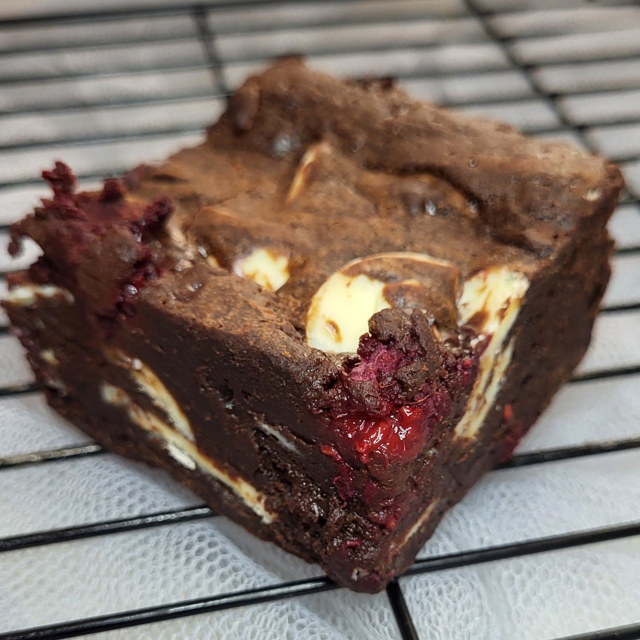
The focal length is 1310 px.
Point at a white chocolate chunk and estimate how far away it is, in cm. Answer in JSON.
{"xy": [496, 323], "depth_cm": 15.0}
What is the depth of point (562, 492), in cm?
17.3
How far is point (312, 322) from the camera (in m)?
0.147
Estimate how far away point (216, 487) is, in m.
0.164
